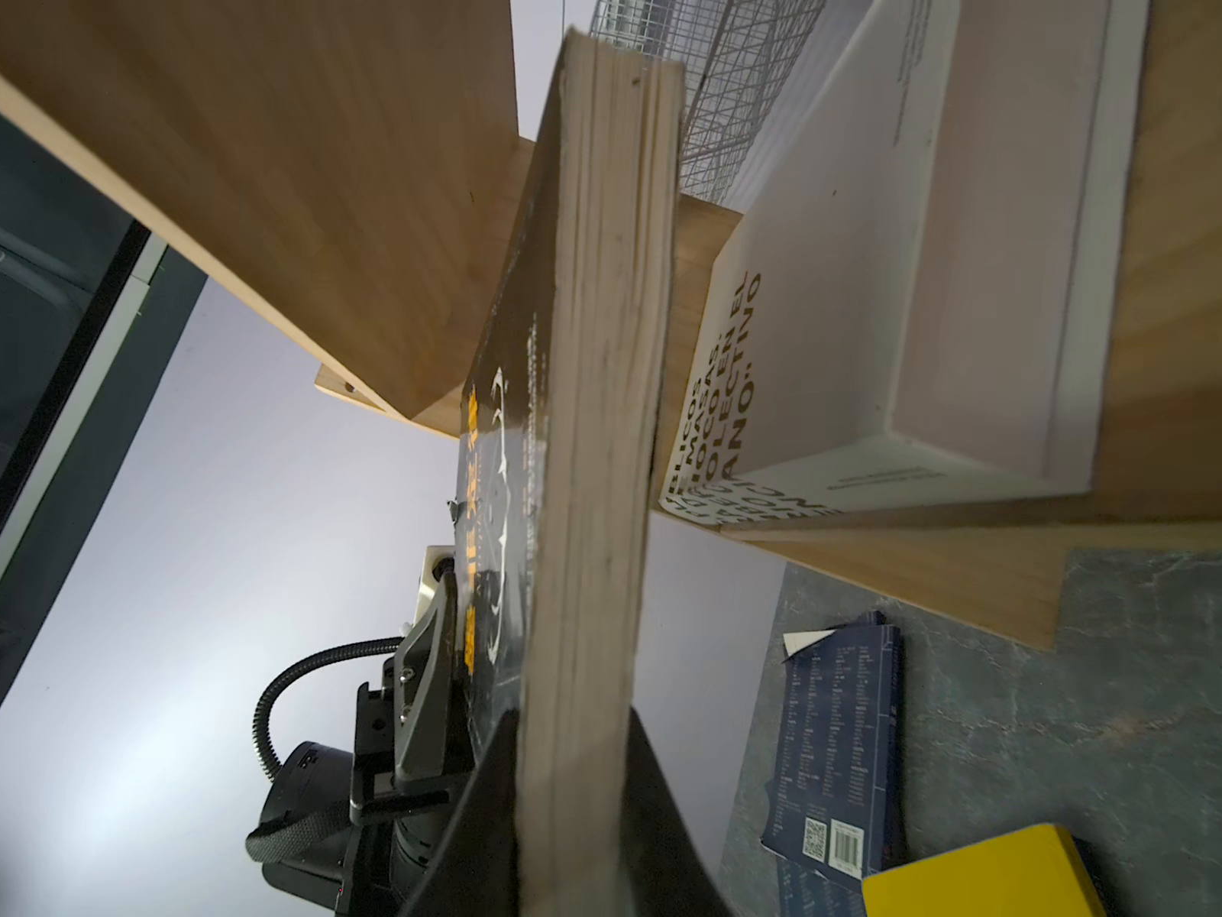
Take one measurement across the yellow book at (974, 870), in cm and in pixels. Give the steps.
True size ≈ 11.5 cm
Endpoints: (887, 870), (1084, 870)
Apparent size = 1084 - 887 = 197 px
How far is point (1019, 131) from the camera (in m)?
0.12
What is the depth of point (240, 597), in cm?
70.3
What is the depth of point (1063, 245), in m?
0.12
